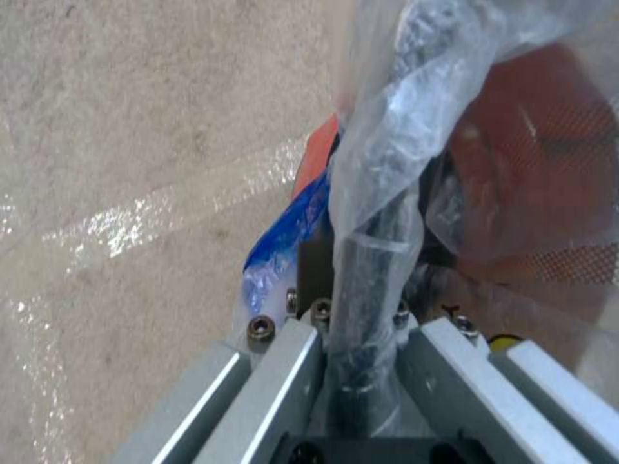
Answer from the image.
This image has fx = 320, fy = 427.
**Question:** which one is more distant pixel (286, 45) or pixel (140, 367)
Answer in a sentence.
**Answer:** The more distant is pixel (286, 45).

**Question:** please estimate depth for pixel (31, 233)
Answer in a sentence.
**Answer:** It's roughly 34.5cm from the lens.

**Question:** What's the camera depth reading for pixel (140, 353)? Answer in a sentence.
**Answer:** Pixel (140, 353) sits about 35.7cm away.

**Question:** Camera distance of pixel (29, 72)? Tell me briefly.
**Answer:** About 35.9cm.

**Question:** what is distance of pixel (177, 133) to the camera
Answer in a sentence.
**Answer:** It's about 38.8cm away.

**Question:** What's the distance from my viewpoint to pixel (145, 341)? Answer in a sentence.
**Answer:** Pixel (145, 341) sits about 36.0cm away.

